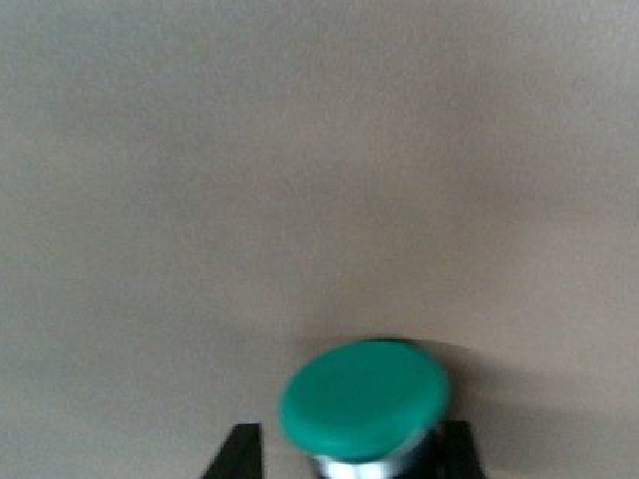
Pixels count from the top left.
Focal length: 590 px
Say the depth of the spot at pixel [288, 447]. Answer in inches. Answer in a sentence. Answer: The spot at pixel [288, 447] is at a depth of 6.8 in.
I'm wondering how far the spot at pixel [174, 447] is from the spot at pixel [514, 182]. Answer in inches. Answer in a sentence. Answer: The spot at pixel [514, 182] and the spot at pixel [174, 447] sit about 5.1 in from each other.
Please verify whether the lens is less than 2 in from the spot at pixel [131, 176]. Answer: no
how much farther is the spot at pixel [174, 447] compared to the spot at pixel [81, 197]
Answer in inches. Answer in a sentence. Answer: Relative to the spot at pixel [81, 197], the spot at pixel [174, 447] is further back by 1.0 in.
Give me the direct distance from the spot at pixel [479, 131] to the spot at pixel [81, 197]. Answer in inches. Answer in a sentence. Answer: The distance of the spot at pixel [479, 131] from the spot at pixel [81, 197] is about 4.0 in.
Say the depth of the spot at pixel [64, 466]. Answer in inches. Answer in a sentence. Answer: The z-distance from the camera to the spot at pixel [64, 466] is 7.9 in.
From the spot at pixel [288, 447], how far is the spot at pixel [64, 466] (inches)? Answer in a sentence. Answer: The 3D distance between the spot at pixel [288, 447] and the spot at pixel [64, 466] comes to 3.1 in.
